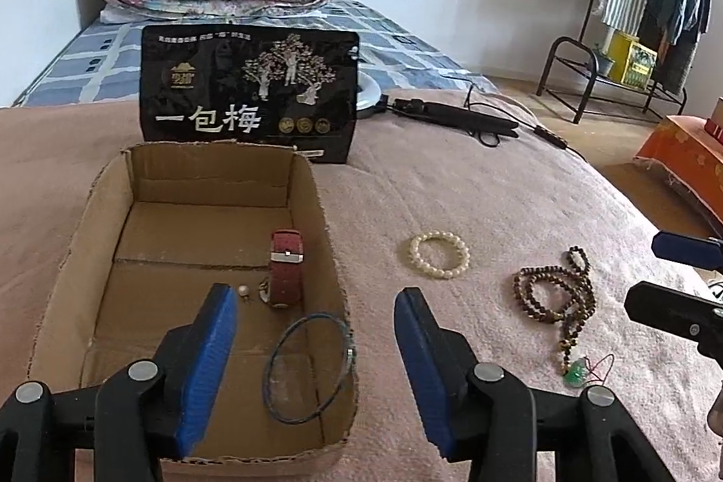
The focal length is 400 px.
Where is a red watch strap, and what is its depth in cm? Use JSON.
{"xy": [286, 268], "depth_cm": 25.4}
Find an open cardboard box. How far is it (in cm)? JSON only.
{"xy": [89, 231], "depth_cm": 25.6}
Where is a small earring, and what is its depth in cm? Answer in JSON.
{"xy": [245, 294], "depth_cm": 28.8}
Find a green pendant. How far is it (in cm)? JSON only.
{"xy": [577, 373], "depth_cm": 25.0}
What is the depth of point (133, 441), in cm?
5.5
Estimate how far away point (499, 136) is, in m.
0.587
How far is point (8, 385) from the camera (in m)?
0.188
